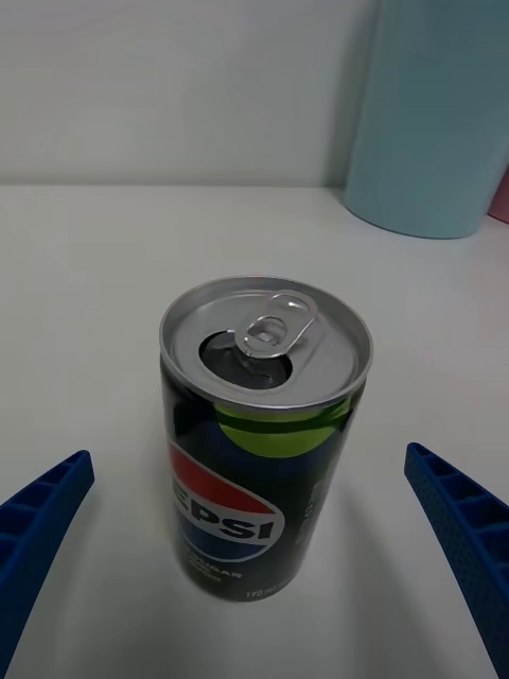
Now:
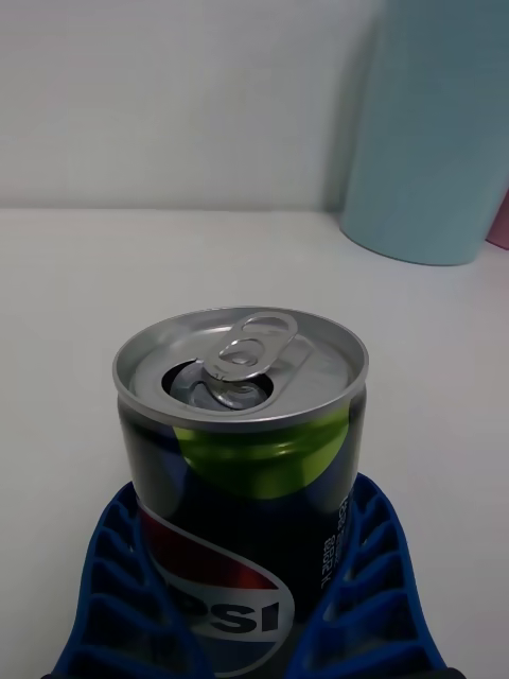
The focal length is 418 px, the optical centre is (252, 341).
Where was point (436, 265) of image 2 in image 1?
[437, 239]
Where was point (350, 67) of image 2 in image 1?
[352, 40]
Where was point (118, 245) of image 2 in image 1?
[125, 221]
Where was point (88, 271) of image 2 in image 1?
[97, 246]
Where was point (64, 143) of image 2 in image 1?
[69, 121]
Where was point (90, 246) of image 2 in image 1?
[98, 223]
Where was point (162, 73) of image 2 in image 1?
[165, 48]
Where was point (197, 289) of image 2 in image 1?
[204, 262]
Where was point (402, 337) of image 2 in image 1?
[403, 306]
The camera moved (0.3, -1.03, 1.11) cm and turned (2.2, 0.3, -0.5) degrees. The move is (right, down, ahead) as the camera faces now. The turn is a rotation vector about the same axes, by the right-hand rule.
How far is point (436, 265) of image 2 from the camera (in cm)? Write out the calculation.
Same point in image 1: (437, 239)
Lens distortion: small
Corrected for the turn = (437, 239) rotated by (-2.2, -0.3, 0.5) degrees = (434, 258)
Parallax in y = 258 - 265 = -7 px, too small to triangulate
Depth by eye ≈ 40.7 cm
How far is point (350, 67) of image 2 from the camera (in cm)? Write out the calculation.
Same point in image 1: (352, 40)
Lens distortion: small
Corrected for the turn = (352, 40) rotated by (-2.2, -0.3, 0.5) degrees = (350, 65)
Parallax in y = 65 - 67 = -2 px, too small to triangulate
Depth by eye ≈ 42.5 cm
